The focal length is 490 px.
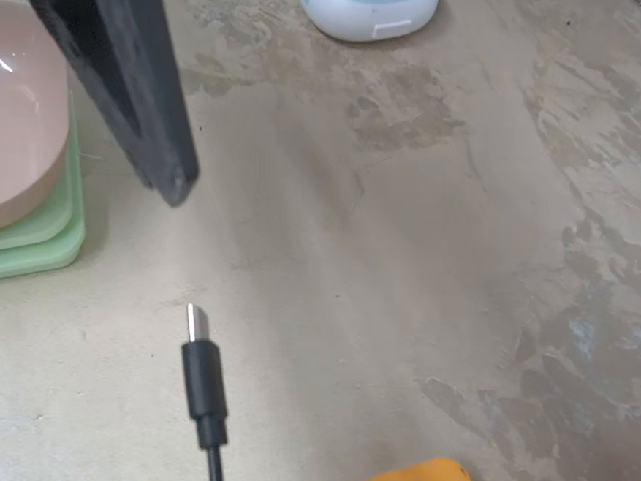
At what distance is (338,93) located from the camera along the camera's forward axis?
37.5 centimetres

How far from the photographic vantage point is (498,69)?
421mm

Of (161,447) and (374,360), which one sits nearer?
(161,447)

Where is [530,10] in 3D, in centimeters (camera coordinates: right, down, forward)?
(17.1, -18.1, 47.2)

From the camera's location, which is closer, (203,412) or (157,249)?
(203,412)

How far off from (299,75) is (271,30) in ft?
0.175

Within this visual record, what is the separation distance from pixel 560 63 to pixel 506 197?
150mm

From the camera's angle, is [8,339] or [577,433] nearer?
[8,339]

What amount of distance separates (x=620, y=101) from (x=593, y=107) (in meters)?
0.025

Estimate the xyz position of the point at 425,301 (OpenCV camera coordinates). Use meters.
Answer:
(0.056, 0.033, 0.295)

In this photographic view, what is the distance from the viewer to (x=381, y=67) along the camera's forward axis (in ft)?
1.305

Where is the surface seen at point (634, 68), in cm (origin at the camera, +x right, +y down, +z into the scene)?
(23.7, -12.4, 44.9)

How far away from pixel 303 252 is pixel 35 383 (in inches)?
6.35

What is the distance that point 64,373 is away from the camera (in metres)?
0.227

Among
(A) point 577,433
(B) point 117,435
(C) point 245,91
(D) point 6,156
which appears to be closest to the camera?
(B) point 117,435

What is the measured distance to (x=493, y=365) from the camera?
28.3 centimetres

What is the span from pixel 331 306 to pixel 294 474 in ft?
0.283

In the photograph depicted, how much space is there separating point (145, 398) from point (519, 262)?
0.229 meters

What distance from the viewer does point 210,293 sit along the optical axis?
26.9 cm

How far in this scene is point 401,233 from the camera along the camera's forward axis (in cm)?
31.8

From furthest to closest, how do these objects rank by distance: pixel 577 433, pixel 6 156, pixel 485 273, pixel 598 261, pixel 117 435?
1. pixel 598 261
2. pixel 485 273
3. pixel 577 433
4. pixel 6 156
5. pixel 117 435

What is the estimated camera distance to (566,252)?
0.334 m

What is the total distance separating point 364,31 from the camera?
1.294 feet
